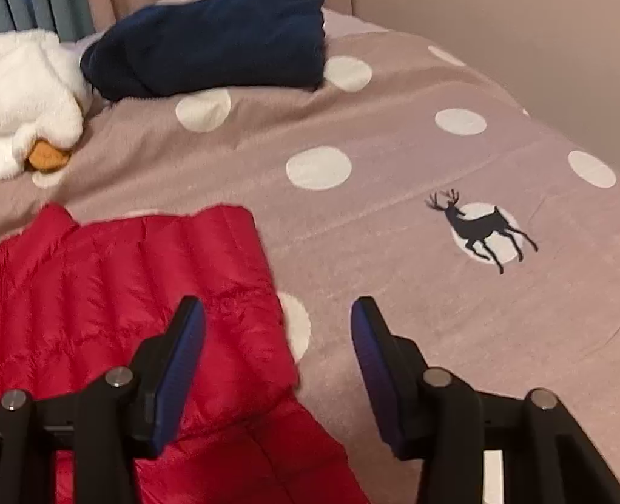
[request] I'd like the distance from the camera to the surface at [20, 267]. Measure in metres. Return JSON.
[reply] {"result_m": 0.267}
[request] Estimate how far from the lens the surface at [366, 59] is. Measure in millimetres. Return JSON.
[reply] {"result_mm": 462}
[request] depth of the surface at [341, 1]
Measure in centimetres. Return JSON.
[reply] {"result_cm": 114.9}
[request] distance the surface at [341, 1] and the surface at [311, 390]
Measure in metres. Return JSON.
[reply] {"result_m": 1.372}
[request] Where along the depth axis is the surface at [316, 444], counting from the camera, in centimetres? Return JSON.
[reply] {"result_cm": 17.7}
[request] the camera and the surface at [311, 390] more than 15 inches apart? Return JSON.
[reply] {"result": false}
